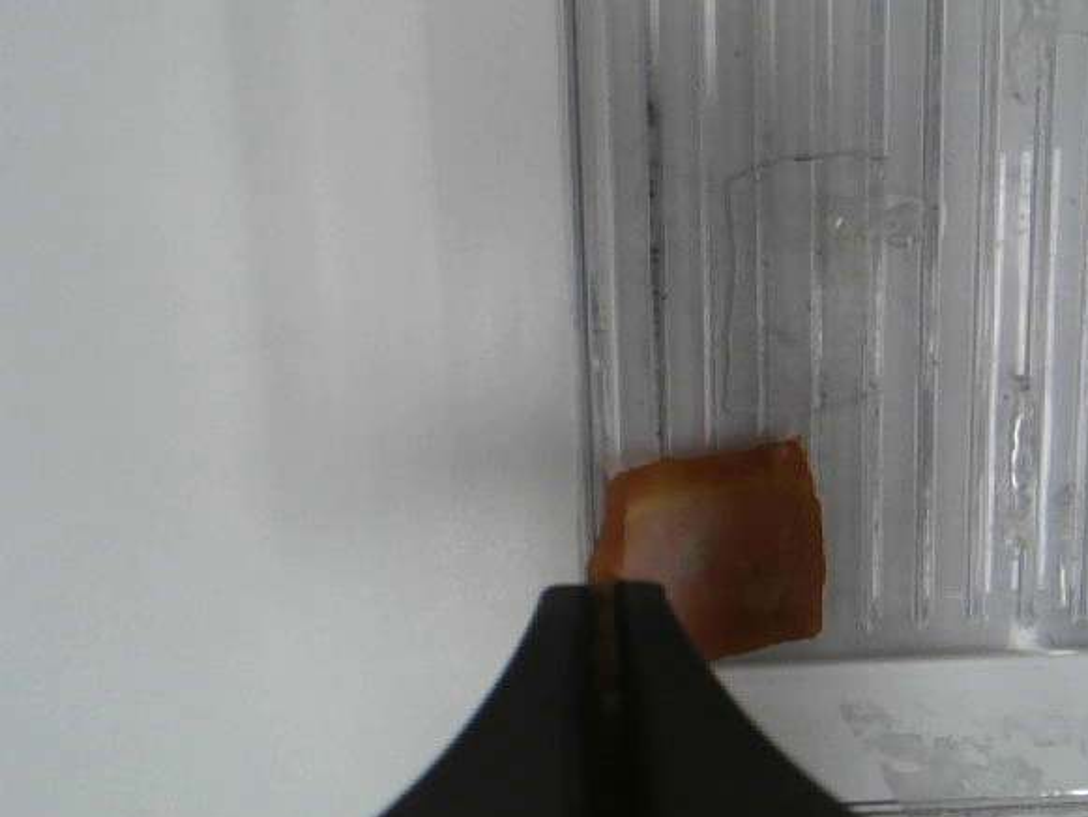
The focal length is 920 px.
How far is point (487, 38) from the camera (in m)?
0.179
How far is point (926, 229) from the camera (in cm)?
18.7
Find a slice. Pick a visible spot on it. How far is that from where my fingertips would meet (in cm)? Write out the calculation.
Where the fingertips would meet: pixel (595, 651), depth ≈ 12.1 cm
Slice: pixel (721, 529), depth ≈ 18.8 cm
Ahead = object depth - fingertip depth = 18.8 - 12.1 = 6.7 cm
Right of the fingertips ≈ 2.6 cm
Down from the fingertips ≈ -0.7 cm
Straight-line distance = sqrt(ahead^2 + right^2 + down^2) = sqrt(6.7^2 + 2.6^2 + (-0.7)^2) = 7.2 cm
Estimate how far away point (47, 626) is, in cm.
19.4
